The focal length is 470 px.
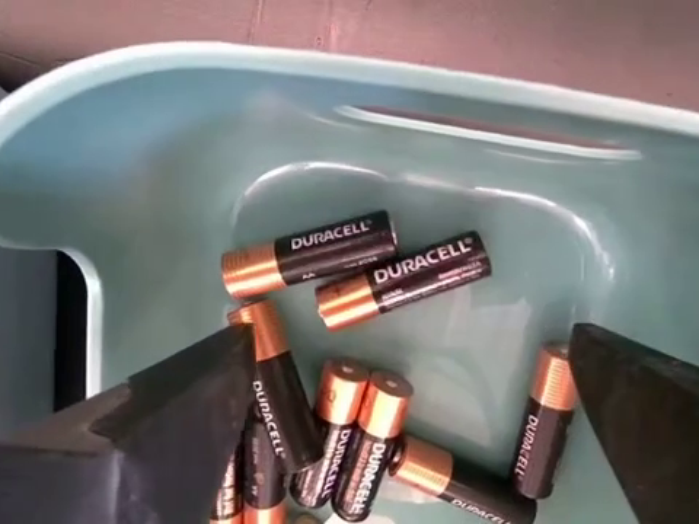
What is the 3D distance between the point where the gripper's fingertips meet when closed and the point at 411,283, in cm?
2.0

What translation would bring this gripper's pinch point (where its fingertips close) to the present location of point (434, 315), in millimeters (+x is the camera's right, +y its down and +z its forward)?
(11, -4, 25)

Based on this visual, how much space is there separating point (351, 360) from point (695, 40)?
0.410 feet

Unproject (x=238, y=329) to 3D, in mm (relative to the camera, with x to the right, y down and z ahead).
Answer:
(-24, 15, 103)

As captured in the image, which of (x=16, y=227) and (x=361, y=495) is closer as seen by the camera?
(x=16, y=227)

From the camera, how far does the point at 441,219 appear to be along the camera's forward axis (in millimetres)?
129

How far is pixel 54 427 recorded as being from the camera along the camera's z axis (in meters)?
0.063

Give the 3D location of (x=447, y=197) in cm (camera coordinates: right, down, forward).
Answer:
(2.7, -1.7, 12.7)

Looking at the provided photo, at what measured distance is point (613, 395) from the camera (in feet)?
0.287

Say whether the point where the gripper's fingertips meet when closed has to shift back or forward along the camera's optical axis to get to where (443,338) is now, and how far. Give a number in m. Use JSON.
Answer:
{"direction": "forward", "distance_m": 0.027}

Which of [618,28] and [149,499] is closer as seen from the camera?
[149,499]

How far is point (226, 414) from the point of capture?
0.090 metres

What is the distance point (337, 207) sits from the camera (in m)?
0.129

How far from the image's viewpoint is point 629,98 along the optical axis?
121 mm

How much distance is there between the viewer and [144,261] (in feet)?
0.349

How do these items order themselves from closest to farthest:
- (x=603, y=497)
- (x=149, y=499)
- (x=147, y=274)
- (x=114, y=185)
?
1. (x=149, y=499)
2. (x=114, y=185)
3. (x=147, y=274)
4. (x=603, y=497)

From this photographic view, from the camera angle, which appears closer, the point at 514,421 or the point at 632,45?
the point at 632,45

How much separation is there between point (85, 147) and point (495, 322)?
10.8cm

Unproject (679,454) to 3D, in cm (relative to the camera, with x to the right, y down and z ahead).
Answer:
(5.2, 3.0, 7.2)

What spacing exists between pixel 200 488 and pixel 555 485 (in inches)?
4.36

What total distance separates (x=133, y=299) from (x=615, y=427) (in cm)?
10.1

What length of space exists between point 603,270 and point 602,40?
2.35 inches

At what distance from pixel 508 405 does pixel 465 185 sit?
0.068 metres

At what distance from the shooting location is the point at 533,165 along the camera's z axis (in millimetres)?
123

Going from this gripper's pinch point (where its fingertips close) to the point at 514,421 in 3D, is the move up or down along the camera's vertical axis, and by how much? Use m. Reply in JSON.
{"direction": "down", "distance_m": 0.030}

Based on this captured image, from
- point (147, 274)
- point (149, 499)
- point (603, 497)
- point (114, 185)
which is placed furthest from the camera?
point (603, 497)

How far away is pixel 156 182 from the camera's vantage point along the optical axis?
10.1cm
